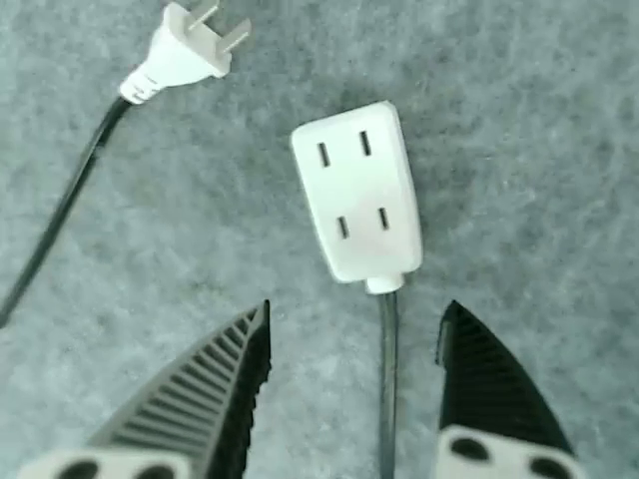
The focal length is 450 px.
Q1. Let me know the depth of pixel <244, 241>.
A1. 0.164 meters.

Q2. Given pixel <40, 304> and pixel <170, 401>, return the one farther from the camera.
A2. Pixel <40, 304>.

Q3. Is pixel <627, 162> more remote from the camera than pixel <49, 277>? (Y/N)
A3. N.

Q4. Length of the straight line joining pixel <244, 241> and pixel <627, 162>?
A4. 0.122 meters.

Q5. How far does the camera sit from pixel <315, 371>?
A5. 0.167 meters.

Q6. What's the as-the-crow-flies distance from pixel <40, 304> to pixel <315, 371>?
A6. 0.126 meters.

